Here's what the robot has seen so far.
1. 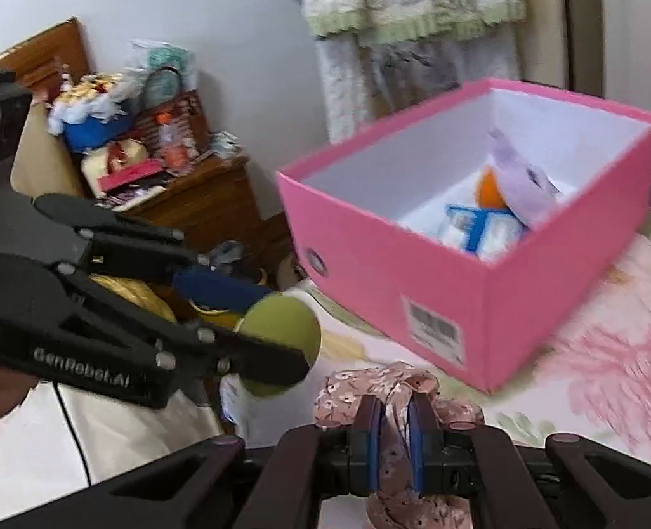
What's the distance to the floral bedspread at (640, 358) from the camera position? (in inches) 10.7
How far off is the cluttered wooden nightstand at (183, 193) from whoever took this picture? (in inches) 47.5
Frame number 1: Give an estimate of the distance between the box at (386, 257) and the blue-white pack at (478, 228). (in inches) 5.9
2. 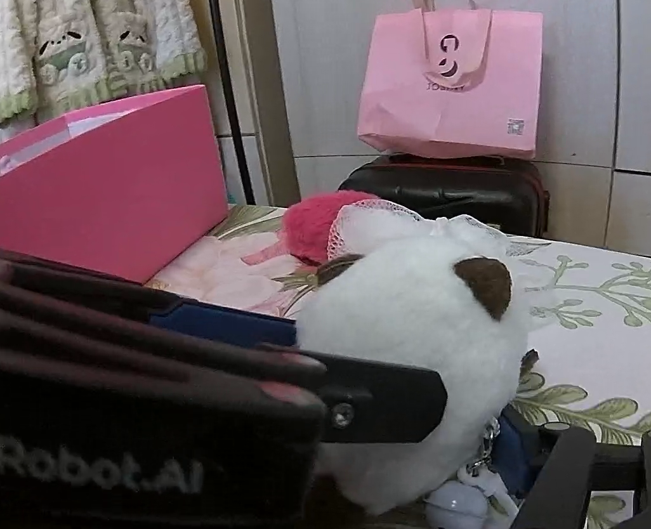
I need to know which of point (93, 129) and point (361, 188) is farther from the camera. point (361, 188)
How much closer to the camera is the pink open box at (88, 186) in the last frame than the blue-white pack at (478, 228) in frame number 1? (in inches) 5.7
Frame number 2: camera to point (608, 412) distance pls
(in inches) 6.1
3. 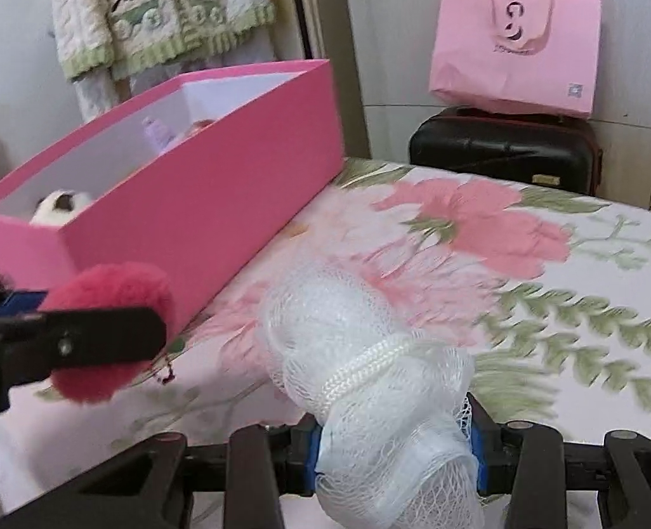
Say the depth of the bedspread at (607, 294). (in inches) 9.9
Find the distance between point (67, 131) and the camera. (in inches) 56.8
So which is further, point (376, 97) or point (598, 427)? point (376, 97)
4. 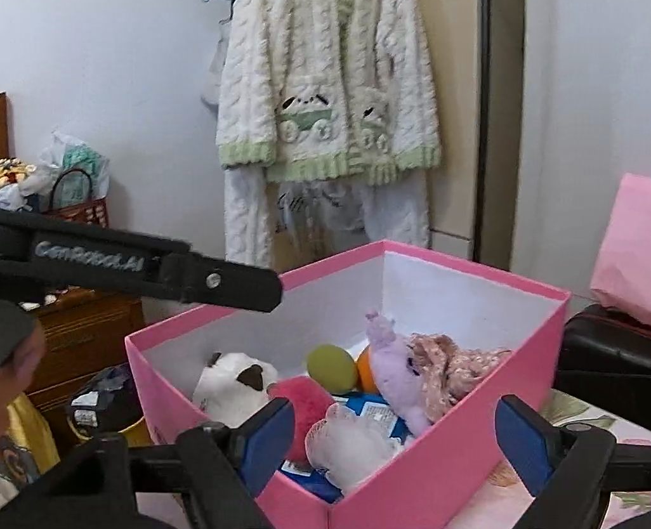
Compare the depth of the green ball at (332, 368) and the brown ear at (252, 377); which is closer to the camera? brown ear
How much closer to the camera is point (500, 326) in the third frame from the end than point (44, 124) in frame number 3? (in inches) 49.5
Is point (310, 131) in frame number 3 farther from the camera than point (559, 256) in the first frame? Yes.
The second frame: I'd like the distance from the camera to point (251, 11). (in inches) 43.8
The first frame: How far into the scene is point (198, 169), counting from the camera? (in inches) 48.4
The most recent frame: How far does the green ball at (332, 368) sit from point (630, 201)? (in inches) 28.2
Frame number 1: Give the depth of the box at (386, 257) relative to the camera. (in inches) 11.4
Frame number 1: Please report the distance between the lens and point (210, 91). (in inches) 58.1
